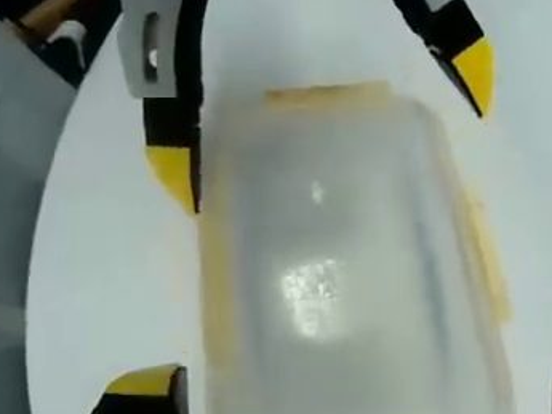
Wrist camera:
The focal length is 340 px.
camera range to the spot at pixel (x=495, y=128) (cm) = 22.5
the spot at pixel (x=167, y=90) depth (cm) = 12.8
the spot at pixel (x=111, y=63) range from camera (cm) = 30.7
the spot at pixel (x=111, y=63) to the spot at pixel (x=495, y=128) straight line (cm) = 37.4
